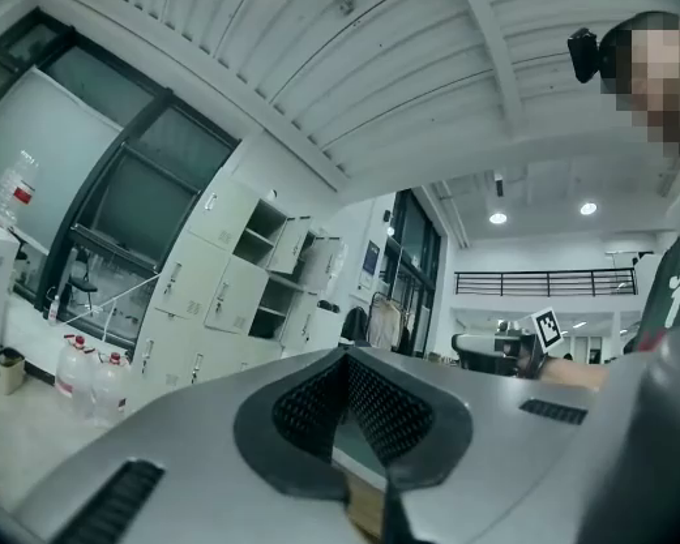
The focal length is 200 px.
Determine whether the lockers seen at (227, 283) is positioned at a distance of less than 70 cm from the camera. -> no
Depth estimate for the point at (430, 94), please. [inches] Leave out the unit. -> 43.2
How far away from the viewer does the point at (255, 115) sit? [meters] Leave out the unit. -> 1.453
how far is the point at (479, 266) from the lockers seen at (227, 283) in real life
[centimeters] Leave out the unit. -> 728.2
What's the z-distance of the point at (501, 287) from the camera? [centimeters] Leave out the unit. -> 535.0
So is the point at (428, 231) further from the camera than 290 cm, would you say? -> yes
